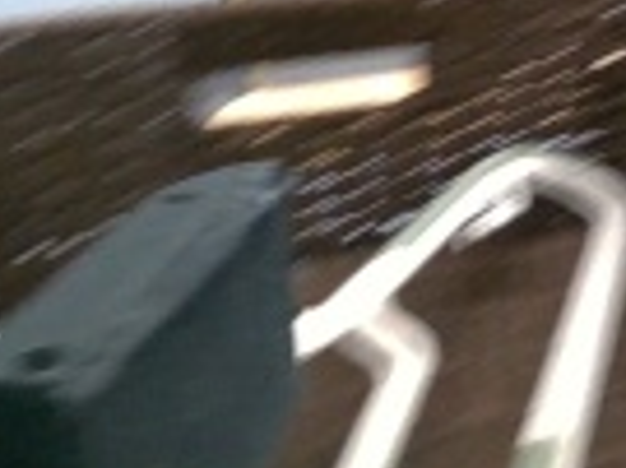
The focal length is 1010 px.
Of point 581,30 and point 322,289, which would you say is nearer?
point 581,30

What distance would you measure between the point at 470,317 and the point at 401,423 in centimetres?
5.5

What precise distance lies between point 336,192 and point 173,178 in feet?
0.197

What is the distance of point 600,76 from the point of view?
389 mm

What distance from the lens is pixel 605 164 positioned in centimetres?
41.2

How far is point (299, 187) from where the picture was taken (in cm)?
40.6

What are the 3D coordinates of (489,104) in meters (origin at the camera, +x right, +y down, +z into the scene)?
(0.069, -0.051, 0.393)

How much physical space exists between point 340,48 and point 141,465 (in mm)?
308

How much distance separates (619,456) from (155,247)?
282 mm

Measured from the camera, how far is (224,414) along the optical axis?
0.277ft

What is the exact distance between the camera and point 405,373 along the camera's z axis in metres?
0.371

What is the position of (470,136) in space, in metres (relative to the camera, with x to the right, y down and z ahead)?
(0.062, -0.039, 0.401)

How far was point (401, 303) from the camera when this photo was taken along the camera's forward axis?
398mm

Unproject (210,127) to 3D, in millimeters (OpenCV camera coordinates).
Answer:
(-35, -39, 386)

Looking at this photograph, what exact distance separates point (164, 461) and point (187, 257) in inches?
0.61

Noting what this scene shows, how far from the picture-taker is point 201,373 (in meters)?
0.081

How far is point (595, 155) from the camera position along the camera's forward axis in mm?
411

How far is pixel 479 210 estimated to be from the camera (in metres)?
0.401

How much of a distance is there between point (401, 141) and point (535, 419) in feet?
0.397
